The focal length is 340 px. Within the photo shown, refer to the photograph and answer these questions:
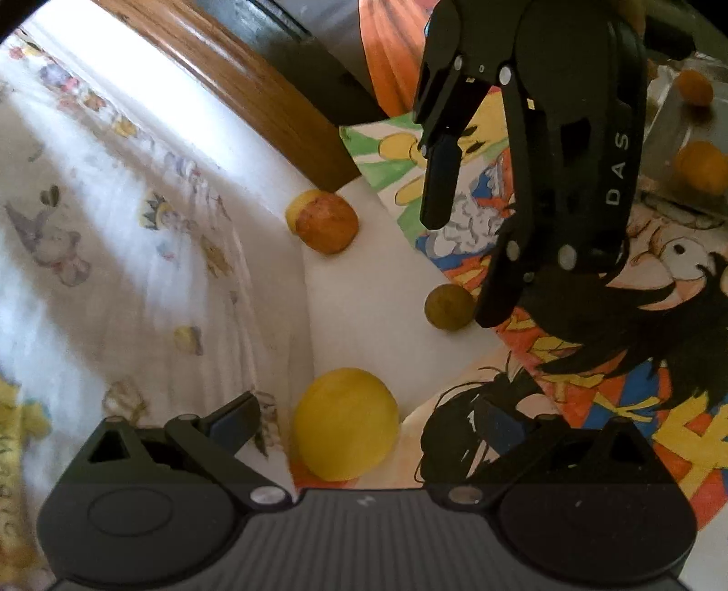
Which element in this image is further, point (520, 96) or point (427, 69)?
point (427, 69)

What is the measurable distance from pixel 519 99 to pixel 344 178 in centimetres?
37.2

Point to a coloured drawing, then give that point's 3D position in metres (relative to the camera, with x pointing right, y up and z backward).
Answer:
(637, 364), at (0.117, -0.021, -0.109)

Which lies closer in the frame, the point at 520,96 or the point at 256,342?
the point at 520,96

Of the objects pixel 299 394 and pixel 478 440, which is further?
pixel 299 394

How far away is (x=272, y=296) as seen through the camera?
290 mm

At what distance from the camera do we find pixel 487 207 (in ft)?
0.762

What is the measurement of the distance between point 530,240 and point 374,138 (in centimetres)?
37.1

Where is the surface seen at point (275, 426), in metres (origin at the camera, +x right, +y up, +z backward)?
(-0.045, -0.055, -0.157)

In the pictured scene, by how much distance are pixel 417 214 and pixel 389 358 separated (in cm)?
14.5

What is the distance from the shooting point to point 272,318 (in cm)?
26.8

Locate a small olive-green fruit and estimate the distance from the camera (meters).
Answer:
(449, 306), 0.185 meters

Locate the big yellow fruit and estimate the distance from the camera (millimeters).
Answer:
[346,425], 155 millimeters

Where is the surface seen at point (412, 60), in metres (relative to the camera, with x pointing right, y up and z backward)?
(0.090, 0.495, -0.513)

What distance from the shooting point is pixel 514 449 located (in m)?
0.078

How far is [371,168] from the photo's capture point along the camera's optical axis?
15.02 inches

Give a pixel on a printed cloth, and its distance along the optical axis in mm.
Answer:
(114, 227), 141 mm

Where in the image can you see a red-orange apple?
(329, 223)

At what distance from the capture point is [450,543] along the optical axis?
0.140 ft

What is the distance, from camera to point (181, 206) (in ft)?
0.645

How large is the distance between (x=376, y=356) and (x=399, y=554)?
0.611 ft

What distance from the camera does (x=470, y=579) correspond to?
3.4 cm
